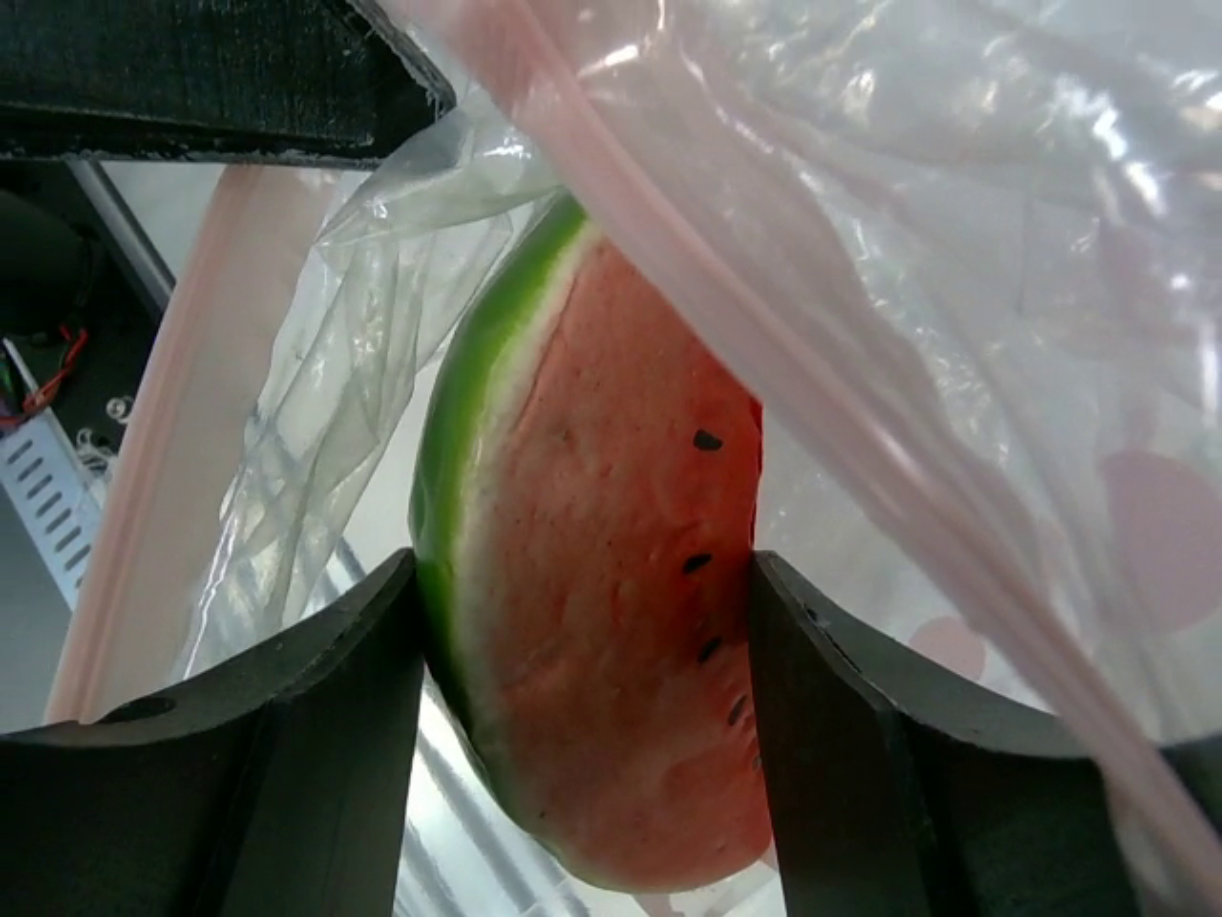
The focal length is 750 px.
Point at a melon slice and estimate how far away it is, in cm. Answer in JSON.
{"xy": [583, 495], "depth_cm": 11.4}
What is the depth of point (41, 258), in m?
0.34
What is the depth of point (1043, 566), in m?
0.27
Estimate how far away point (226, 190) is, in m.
0.36
